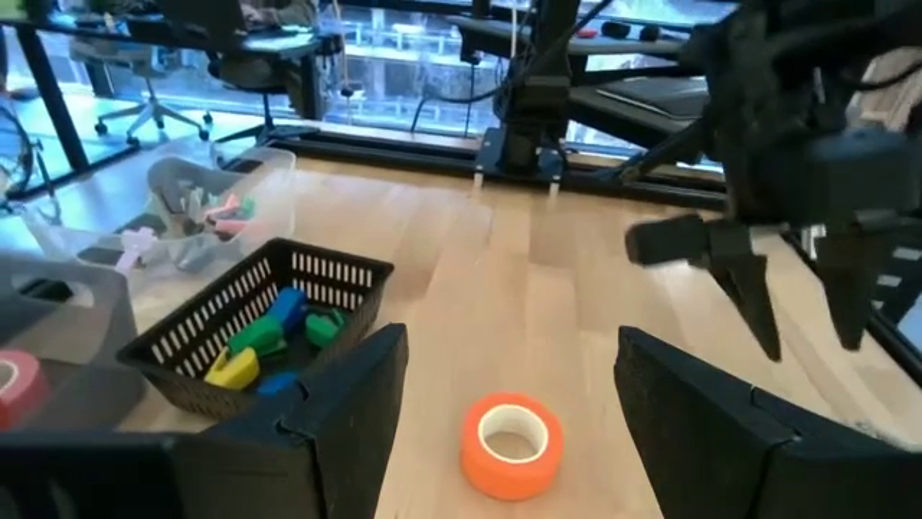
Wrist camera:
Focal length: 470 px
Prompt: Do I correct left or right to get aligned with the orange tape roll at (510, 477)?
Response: Right

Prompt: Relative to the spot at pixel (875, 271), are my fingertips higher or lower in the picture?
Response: Lower

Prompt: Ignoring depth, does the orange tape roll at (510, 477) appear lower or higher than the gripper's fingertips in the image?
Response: Lower

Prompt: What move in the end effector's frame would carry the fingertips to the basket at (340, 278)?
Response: Left 11.6 cm, then down 9.0 cm, then forward 26.6 cm

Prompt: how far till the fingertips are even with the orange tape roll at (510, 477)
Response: 11.3 cm

